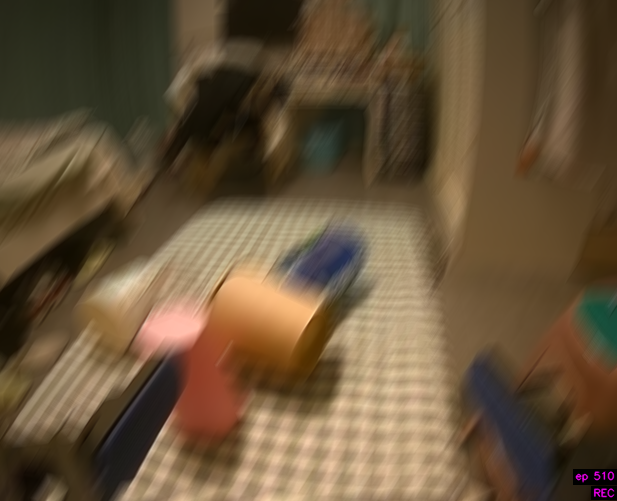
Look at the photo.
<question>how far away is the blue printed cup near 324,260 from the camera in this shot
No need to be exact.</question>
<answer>The depth at the blue printed cup near 324,260 is 0.3 m.</answer>
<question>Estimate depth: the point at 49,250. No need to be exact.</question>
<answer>The depth of the point at 49,250 is 1.5 m.</answer>
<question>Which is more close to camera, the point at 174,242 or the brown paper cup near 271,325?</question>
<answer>Of the point at 174,242 and the brown paper cup near 271,325, the shallower in depth is the brown paper cup near 271,325.</answer>
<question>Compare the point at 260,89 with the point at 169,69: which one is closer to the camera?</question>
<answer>Comparing how far the point at 260,89 and the point at 169,69 are from the camera, the nearer is the point at 260,89.</answer>
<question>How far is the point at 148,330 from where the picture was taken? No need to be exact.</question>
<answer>The depth at the point at 148,330 is 0.2 m.</answer>
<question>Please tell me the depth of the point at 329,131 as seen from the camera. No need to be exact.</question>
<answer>The point at 329,131 lies at roughly 2.4 m from the camera.</answer>
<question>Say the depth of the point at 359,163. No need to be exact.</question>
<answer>The depth of the point at 359,163 is 2.6 m.</answer>
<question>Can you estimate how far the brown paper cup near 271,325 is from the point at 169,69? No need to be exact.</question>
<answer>The distance of the point at 169,69 from the brown paper cup near 271,325 is about 3.4 m.</answer>
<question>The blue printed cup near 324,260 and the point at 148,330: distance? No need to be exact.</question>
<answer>The blue printed cup near 324,260 and the point at 148,330 are 0.2 m apart.</answer>
